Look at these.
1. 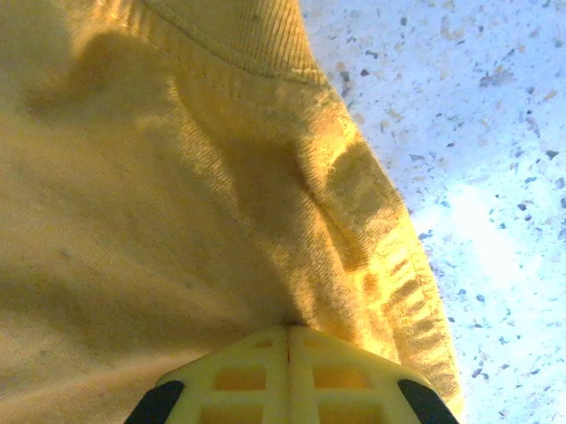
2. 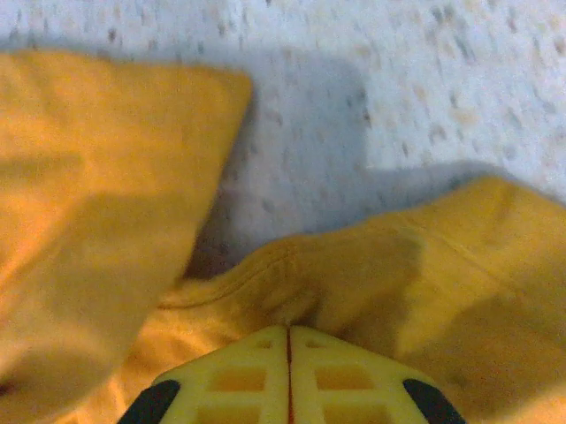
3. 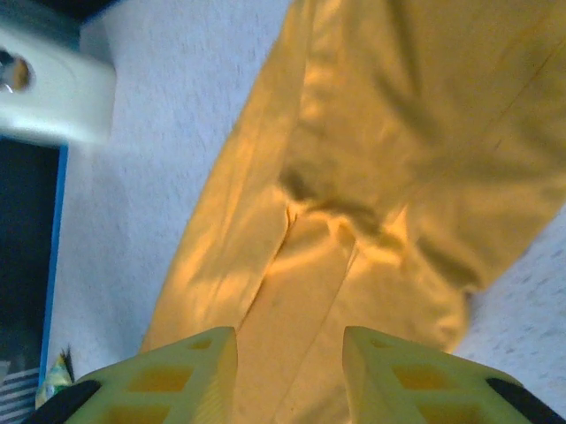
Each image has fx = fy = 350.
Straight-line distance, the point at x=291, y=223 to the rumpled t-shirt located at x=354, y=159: 7.0 centimeters.
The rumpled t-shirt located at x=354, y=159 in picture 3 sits 23.2 centimeters from the camera.
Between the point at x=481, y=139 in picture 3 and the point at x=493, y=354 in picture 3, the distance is 11.5 centimeters.
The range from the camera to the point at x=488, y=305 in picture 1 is 9.2 centimeters.
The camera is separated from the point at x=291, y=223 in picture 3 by 26.8 centimeters.
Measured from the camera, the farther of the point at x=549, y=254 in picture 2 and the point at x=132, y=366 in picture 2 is the point at x=132, y=366 in picture 2.
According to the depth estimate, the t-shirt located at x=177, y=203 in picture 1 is 8.5 centimeters from the camera.
